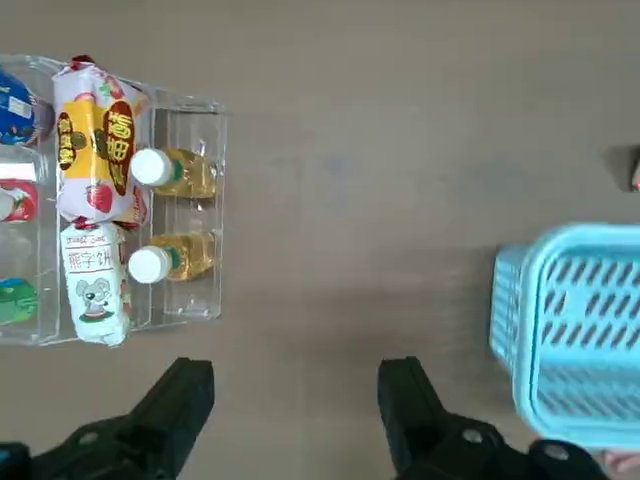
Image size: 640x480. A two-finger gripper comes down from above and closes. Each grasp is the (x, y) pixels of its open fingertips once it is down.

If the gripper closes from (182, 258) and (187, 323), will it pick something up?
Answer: No

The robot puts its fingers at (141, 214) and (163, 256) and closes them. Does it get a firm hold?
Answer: No

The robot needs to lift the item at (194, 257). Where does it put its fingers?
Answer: [[142, 237], [168, 290]]

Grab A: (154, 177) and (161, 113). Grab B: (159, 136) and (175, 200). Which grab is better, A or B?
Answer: B

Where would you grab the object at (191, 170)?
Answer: [[161, 201], [165, 136]]

